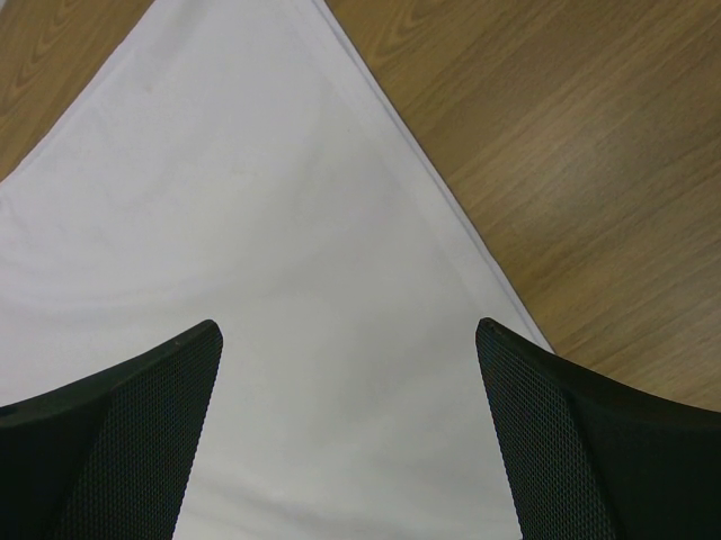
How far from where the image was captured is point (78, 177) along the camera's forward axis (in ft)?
1.228

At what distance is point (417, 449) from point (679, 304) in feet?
0.554

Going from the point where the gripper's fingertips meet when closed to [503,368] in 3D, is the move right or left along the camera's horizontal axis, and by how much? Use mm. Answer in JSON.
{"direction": "right", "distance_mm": 45}

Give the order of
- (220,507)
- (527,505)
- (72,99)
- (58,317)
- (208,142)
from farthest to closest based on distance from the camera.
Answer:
(58,317), (72,99), (220,507), (208,142), (527,505)

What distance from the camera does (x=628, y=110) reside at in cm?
22.3

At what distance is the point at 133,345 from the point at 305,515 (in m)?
0.195

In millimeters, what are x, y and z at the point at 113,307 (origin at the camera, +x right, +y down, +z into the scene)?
(-212, 30, 371)

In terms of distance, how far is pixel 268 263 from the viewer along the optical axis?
12.21 inches

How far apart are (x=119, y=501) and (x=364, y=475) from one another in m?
0.231

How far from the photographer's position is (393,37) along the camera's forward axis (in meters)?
0.264

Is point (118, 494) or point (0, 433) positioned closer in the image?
point (0, 433)

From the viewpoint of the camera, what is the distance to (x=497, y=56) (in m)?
0.244

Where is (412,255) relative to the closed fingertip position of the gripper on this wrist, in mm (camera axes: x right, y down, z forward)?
(36, -30, 122)

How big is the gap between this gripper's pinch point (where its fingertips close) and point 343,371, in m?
0.153

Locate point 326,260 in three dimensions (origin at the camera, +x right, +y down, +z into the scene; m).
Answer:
(-0.025, -0.008, 0.293)

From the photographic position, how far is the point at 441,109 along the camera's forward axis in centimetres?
25.8

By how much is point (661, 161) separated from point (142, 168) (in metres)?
0.349

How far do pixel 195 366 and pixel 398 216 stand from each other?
0.172 metres

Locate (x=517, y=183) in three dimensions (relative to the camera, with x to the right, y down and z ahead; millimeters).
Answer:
(86, -49, 245)

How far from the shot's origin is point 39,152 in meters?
0.390

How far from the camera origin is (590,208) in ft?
0.763

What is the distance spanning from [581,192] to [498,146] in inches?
2.01

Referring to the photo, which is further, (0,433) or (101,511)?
(101,511)

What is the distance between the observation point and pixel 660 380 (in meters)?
0.227

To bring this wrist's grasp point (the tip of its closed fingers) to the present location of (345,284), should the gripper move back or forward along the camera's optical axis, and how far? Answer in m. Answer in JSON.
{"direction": "forward", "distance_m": 0.140}

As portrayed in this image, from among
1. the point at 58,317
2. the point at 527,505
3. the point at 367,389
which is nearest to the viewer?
the point at 527,505

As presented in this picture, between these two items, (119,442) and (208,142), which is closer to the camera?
(119,442)
